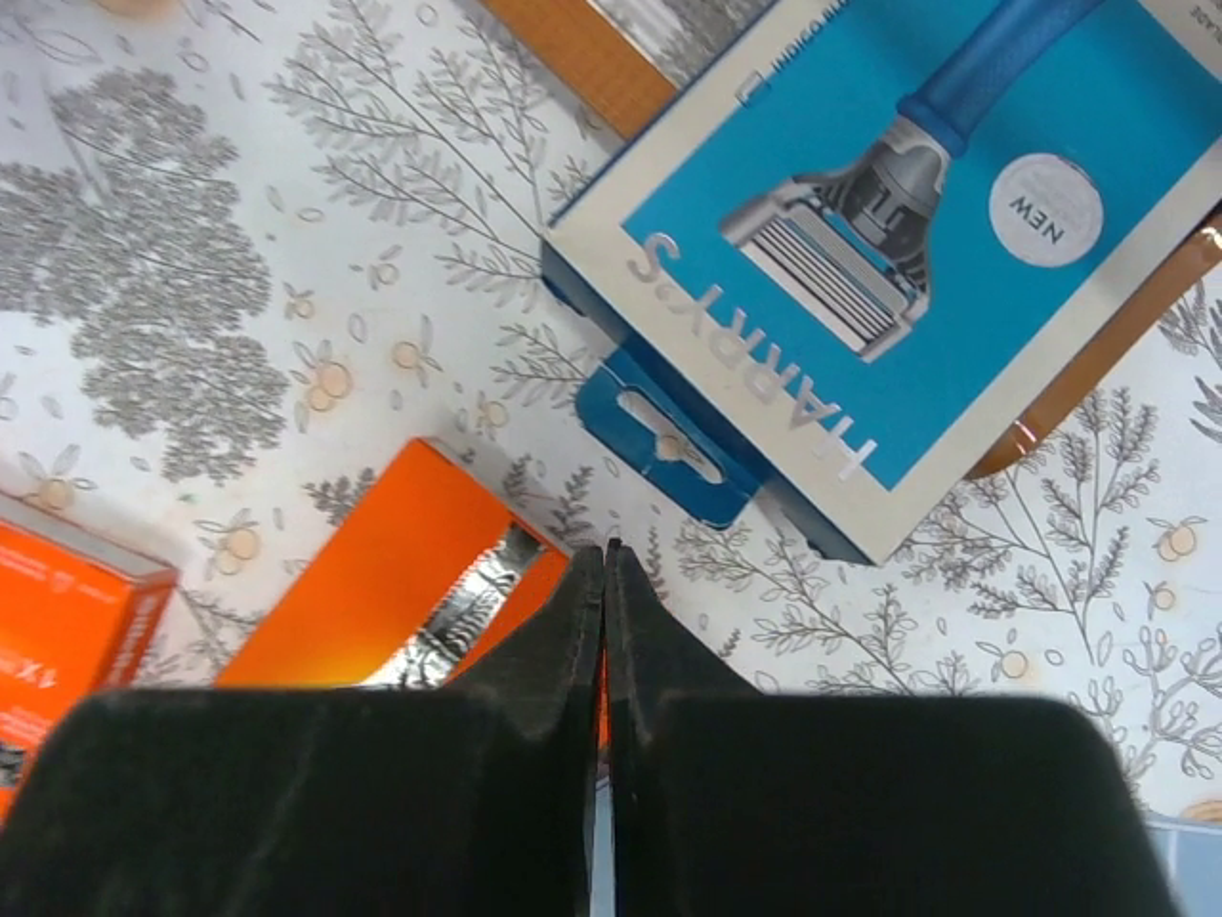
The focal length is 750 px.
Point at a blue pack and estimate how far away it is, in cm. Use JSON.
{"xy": [846, 258], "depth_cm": 17.6}
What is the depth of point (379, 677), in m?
0.217
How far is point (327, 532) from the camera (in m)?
0.239
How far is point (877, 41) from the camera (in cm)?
17.7
